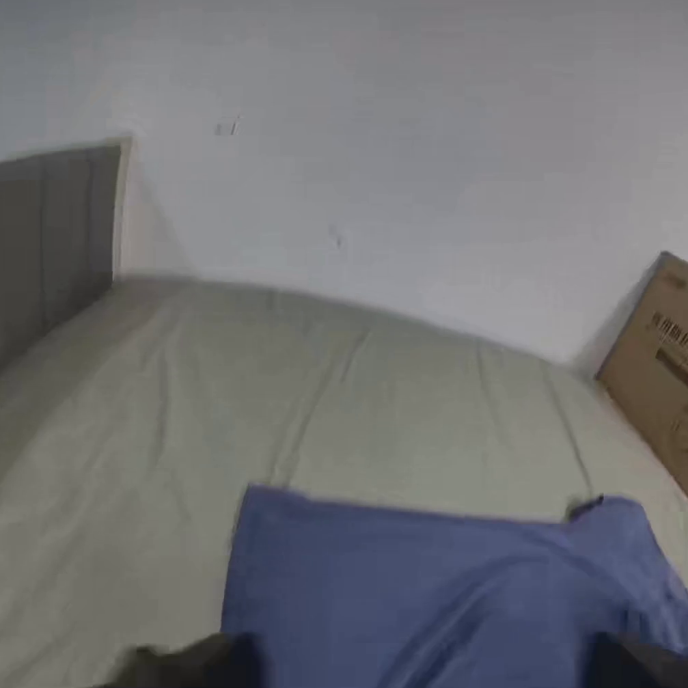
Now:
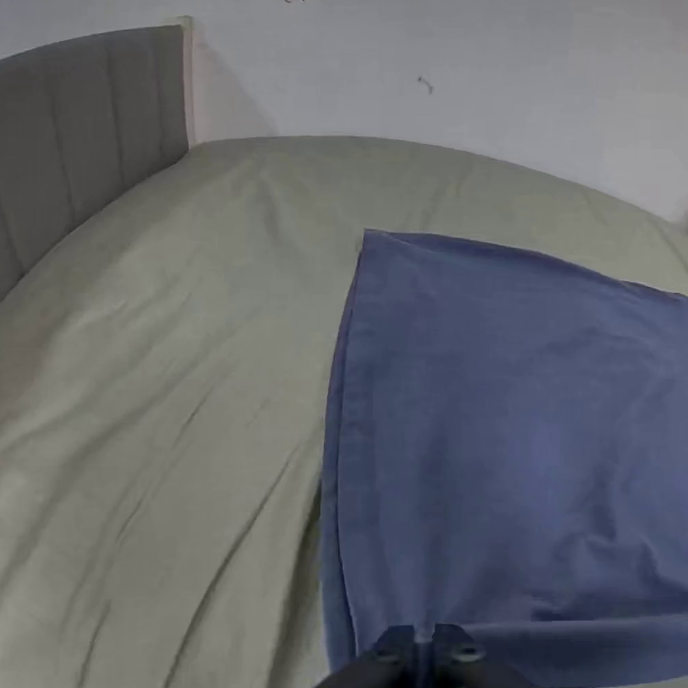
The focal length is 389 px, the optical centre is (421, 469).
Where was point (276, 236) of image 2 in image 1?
[165, 446]
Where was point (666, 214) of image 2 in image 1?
[559, 355]
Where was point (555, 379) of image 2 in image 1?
[395, 620]
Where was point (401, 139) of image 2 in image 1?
[309, 294]
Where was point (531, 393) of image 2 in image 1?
[370, 640]
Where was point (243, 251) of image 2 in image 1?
[134, 465]
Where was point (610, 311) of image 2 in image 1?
[468, 521]
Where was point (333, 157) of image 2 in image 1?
[237, 323]
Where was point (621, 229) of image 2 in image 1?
[506, 397]
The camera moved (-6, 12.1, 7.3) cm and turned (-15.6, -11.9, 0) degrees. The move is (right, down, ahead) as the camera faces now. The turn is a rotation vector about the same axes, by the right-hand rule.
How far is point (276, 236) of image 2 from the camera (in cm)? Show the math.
Same point in image 1: (165, 446)
Lens distortion: too large to triangulate
Depth by eye ≈ 37.5 cm
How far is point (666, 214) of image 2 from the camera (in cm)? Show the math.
Same point in image 1: (559, 355)
Lens distortion: too large to triangulate
Depth by eye ≈ 84.1 cm
